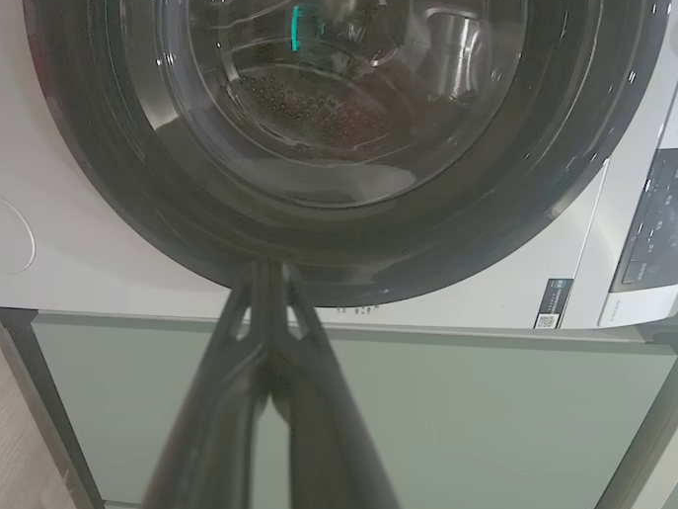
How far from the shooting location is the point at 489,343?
60.5 cm

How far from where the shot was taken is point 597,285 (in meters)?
0.545

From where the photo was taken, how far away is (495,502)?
30.05 inches

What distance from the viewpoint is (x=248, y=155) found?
1.622 ft

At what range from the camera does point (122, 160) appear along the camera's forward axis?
1.420 feet

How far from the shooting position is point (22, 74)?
432 millimetres

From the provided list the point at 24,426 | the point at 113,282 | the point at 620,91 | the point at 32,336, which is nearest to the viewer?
the point at 620,91

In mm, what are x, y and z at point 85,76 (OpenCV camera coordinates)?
(-221, -156, 397)

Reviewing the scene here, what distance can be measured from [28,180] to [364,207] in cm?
36.3

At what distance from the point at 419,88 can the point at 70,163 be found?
0.358 m

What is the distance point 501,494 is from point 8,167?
0.800m

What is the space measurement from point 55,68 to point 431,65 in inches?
12.86

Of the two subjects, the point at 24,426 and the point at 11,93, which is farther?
the point at 24,426

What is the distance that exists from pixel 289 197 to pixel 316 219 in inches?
1.60

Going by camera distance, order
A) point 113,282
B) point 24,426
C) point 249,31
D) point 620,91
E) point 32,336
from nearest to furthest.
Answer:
1. point 620,91
2. point 249,31
3. point 113,282
4. point 32,336
5. point 24,426

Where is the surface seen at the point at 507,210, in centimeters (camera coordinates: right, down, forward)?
(15.2, -4.1, 45.7)

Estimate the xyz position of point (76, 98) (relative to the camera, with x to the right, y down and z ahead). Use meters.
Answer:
(-0.231, -0.139, 0.402)

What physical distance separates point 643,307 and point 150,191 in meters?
0.544

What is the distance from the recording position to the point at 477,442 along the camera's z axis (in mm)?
693

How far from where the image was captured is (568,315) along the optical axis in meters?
0.564

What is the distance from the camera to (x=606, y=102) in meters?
0.401

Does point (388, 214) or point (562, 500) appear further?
point (562, 500)

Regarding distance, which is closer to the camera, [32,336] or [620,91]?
[620,91]
